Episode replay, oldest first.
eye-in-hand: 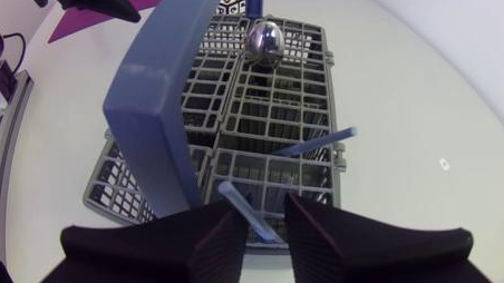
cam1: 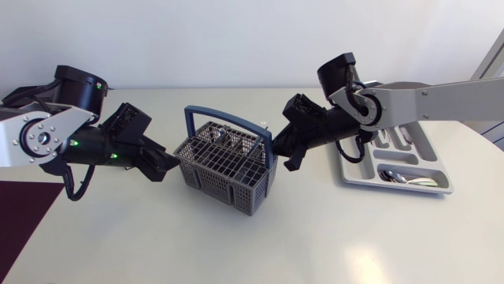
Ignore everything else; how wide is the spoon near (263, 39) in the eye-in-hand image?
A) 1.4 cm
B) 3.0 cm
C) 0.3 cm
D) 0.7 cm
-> B)
